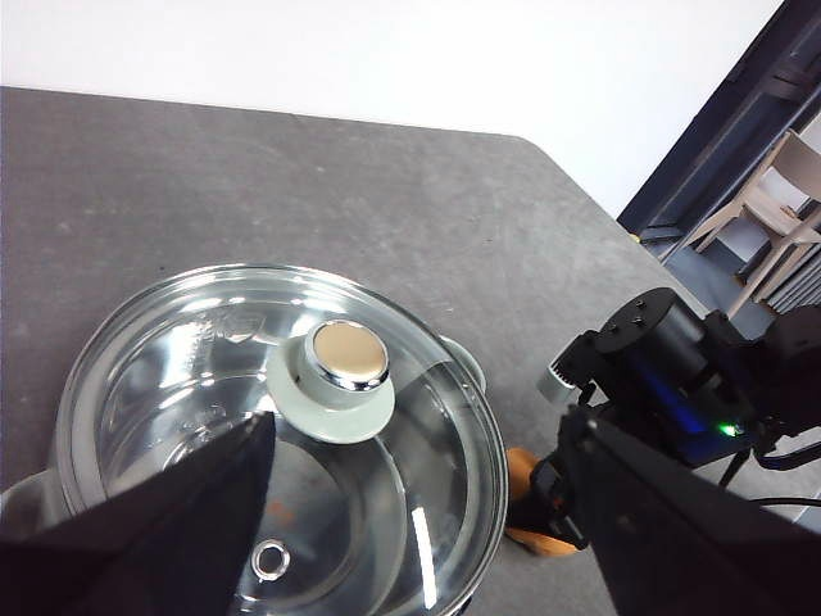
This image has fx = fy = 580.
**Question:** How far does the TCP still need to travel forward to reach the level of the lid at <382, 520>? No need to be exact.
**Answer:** 8 inches

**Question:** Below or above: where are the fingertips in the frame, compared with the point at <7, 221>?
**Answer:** below

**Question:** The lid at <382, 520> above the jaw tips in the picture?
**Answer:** no

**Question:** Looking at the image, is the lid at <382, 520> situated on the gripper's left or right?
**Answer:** left

